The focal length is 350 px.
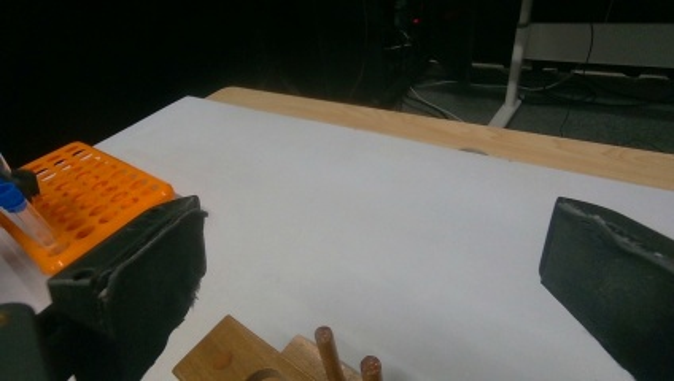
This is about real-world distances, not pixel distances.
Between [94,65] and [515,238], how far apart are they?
1218mm

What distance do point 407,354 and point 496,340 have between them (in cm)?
6.0

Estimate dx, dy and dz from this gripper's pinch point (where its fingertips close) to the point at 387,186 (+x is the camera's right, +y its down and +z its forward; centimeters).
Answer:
(4.6, -1.0, 26.0)

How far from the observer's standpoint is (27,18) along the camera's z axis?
0.869 m

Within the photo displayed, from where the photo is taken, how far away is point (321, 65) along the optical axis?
63.89 inches

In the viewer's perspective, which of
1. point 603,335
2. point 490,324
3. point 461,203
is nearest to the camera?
point 603,335

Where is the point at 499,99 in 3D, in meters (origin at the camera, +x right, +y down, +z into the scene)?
(0.838, -0.465, 1.762)

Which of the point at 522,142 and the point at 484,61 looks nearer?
the point at 522,142

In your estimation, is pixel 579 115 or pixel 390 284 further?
pixel 579 115

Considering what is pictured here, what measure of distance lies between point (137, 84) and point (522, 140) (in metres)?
1.198

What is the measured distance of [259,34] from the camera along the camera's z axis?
1.595 meters

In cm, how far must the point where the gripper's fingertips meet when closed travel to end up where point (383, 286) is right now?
18.1

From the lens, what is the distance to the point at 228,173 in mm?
442

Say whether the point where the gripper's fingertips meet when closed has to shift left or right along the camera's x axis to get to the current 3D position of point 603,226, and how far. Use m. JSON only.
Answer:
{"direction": "right", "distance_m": 0.045}

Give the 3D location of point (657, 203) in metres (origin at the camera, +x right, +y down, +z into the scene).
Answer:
(0.278, 0.012, 0.297)

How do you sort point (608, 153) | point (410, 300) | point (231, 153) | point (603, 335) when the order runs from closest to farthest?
point (603, 335)
point (410, 300)
point (608, 153)
point (231, 153)

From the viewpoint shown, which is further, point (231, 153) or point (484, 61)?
point (484, 61)

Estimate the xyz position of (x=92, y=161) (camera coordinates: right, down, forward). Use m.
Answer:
(-0.300, -0.035, 0.422)

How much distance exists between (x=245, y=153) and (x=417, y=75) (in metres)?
1.801

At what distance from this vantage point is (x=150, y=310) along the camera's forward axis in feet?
0.220

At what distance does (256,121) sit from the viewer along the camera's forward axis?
0.547 m

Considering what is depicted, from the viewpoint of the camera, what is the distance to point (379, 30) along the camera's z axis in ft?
5.080

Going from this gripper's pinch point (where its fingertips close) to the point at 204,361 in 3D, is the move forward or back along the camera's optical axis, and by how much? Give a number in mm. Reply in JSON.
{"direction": "forward", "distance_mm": 47}

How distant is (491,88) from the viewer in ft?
6.112

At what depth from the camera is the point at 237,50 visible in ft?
5.107

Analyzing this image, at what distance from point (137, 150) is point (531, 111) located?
165.3 cm

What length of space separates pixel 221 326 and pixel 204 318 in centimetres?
12.2
